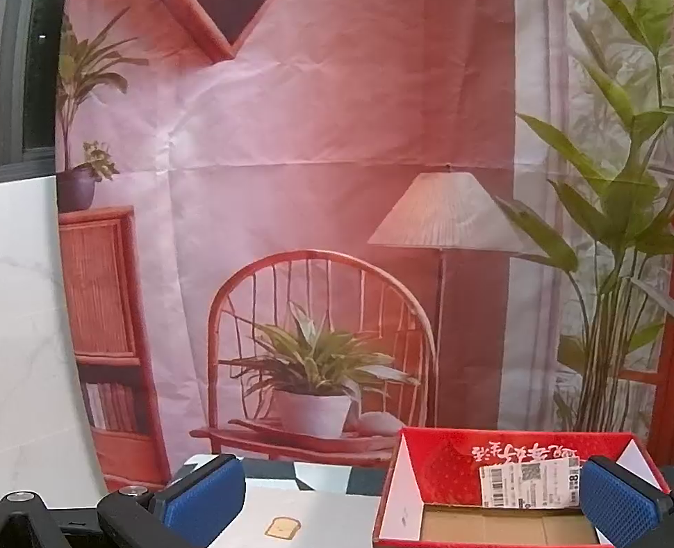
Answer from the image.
Q: At what distance from the camera does pixel 658,309 appear?
A: 75.7 cm.
Q: Would you say pixel 341,521 sits under 30 cm away from the camera? (yes/no)
A: No.
Q: As seen in the photo, which lies farther from the camera: pixel 615,279 or pixel 196,421?
A: Pixel 196,421.
Q: What's the depth of pixel 601,380 in this frame?
A: 80.1 cm.
Q: In terms of distance to the camera, which is greater: pixel 94,535 or pixel 313,41?
A: Pixel 313,41.
Q: Find the distance between pixel 658,309 and pixel 313,41.
A: 73.3 cm.
